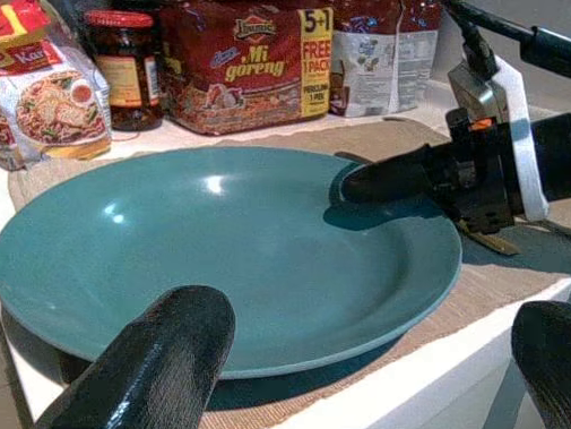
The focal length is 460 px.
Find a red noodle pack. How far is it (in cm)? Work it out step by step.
Position in the image: (243, 63)
Edge pixels: (159, 67), (329, 67)
Size in the image = 329 − 159 = 170 px
Actual size ≈ 18.4 cm
Distance from the camera = focal length × actual size ÷ size in the image = 460 × 18.4 ÷ 170 = 49.8 cm
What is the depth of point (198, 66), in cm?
44.0
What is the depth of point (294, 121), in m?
0.53
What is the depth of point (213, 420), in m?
0.17
